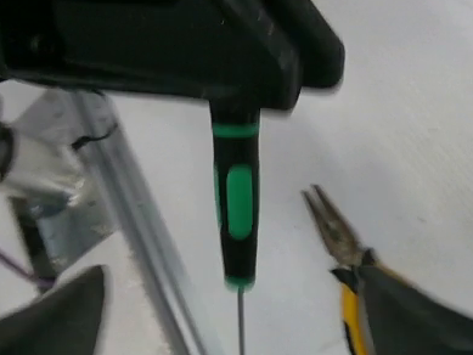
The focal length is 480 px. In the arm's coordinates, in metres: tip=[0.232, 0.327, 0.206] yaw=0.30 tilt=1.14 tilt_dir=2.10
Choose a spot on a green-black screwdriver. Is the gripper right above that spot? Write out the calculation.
Green-black screwdriver: pixel (235, 201)
Going straight down, the gripper lands at: (373, 301)
Offset right in the picture ≈ 0.013 m, ignoring height (the point only appears left of the landing spot because of the viewpoint)
Offset up in the picture ≈ 0.018 m
Picture right, in the arm's axes = (cos(yaw), sin(yaw)) = (cos(0.30), sin(0.30)) = (0.955, 0.296)
Picture up, in the arm's axes = (-sin(yaw), cos(yaw)) = (-0.296, 0.955)
Move = offset right × picture right + offset up × picture up = 0.013 × (0.955, 0.296) + 0.018 × (-0.296, 0.955) = (0.007, 0.021) m
Target = tip + move = (0.232, 0.327) + (0.007, 0.021) = (0.239, 0.348) m
Length of the move = √(0.007² + 0.021²) = 0.022 m
Lined up (within 0.02 m)? 0.022 ≥ 0.02, so no
